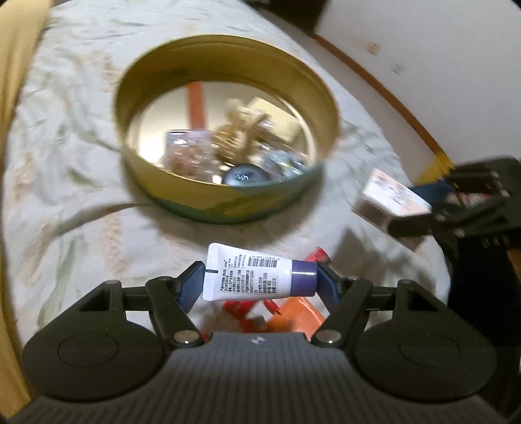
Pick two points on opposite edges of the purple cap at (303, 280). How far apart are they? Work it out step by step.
Real size: about 2.1 cm
Opposite edges: (302, 296), (305, 260)
Apparent size = sqrt((305 - 302)^2 + (296 - 260)^2) = 36 px
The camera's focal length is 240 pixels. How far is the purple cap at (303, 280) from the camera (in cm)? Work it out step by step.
Distance = focal length * real size / apparent size = 240 * 2.1 / 36 = 14.0 cm
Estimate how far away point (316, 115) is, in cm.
33.0
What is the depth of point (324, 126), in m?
0.317
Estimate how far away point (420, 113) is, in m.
1.527
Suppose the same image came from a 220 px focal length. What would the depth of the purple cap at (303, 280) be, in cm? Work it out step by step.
Distance = focal length * real size / apparent size = 220 * 2.1 / 36 = 12.8 cm
